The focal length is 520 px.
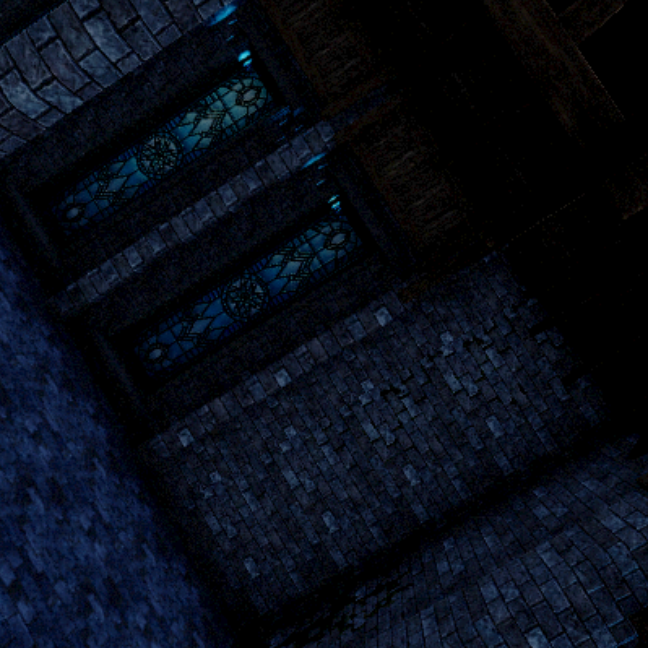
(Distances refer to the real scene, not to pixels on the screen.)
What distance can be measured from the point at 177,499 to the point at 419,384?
4.53 m

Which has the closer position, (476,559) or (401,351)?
(476,559)

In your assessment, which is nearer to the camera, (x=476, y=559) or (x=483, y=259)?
(x=476, y=559)

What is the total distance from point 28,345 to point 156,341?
2047mm

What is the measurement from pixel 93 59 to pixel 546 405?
299 inches

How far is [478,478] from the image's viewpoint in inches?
330

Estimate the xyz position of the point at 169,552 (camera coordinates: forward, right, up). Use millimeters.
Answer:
(8329, -2468, -3675)

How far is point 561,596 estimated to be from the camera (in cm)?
508

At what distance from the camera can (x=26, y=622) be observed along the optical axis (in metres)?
5.41

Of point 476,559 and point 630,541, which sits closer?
point 630,541

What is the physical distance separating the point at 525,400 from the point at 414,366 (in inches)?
71.7

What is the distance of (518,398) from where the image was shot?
8.32 metres

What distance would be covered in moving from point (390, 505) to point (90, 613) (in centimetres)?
454

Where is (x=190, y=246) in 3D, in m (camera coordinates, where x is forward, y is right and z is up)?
(9.07, -2.32, 1.35)

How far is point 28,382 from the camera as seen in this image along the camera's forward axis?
7.54m

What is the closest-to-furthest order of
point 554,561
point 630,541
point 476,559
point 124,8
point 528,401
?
point 124,8 → point 630,541 → point 554,561 → point 476,559 → point 528,401

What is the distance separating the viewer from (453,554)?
740 centimetres

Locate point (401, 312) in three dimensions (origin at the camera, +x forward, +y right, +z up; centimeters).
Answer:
(844, 127, 18)

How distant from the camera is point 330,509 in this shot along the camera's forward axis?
8.60 metres

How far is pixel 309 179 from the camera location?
29.1 feet

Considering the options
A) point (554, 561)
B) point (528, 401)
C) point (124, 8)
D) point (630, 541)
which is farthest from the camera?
point (528, 401)

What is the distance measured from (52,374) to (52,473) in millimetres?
1823

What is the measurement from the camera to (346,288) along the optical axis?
880 centimetres
